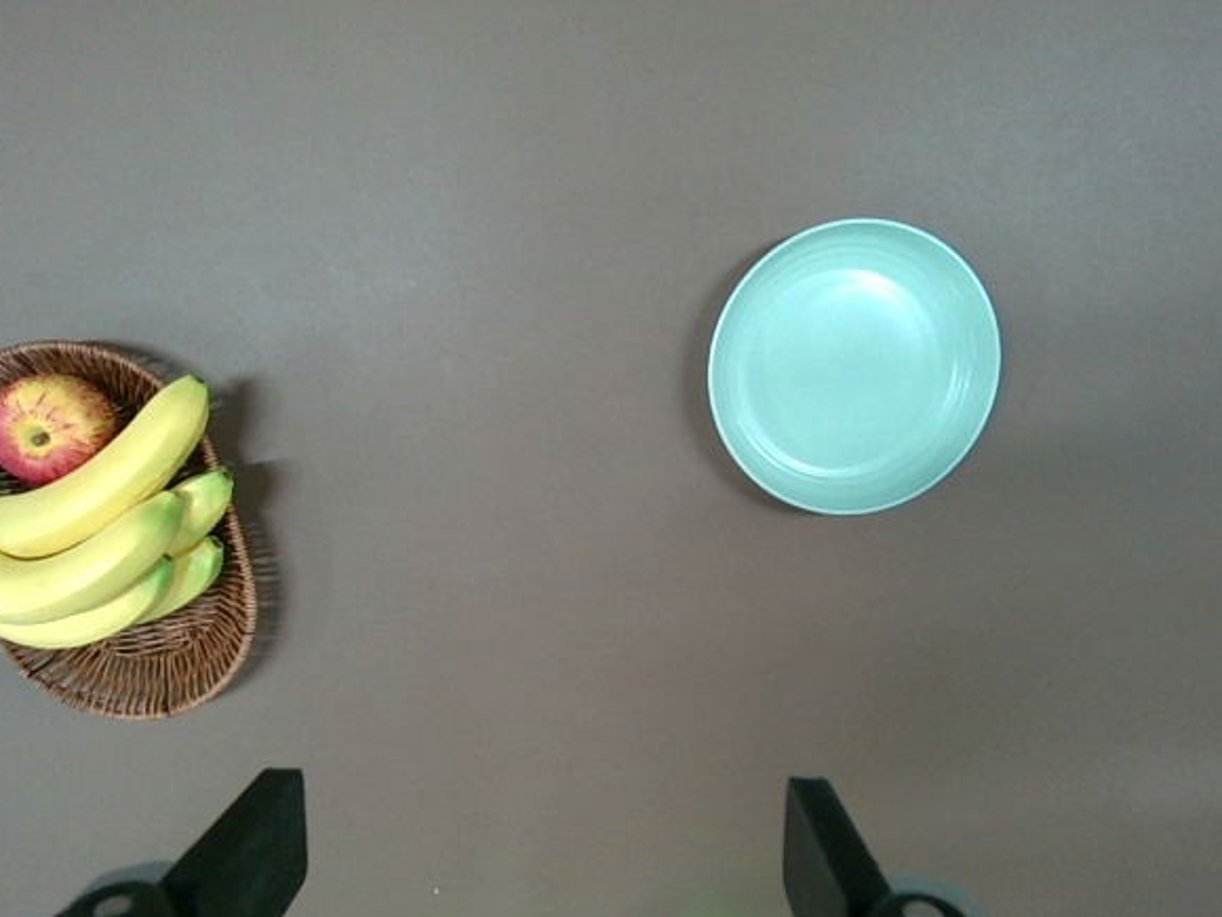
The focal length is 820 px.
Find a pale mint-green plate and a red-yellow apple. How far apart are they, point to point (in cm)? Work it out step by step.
Pale mint-green plate: pixel (856, 338), depth ≈ 56.8 cm
Red-yellow apple: pixel (47, 422), depth ≈ 52.1 cm
Gap in the image plane ≈ 53.8 cm
Depth gap = 56.8 − 52.1 = 4.7 cm
Straight-line distance = √(gap in the image plane² + depth gap²) = √(53.8² + 4.7²) = 54.0 cm
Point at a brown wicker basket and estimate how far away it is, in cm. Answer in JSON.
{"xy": [159, 669], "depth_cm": 61.7}
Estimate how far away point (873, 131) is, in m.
0.540
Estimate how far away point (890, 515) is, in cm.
60.1
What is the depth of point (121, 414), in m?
0.575
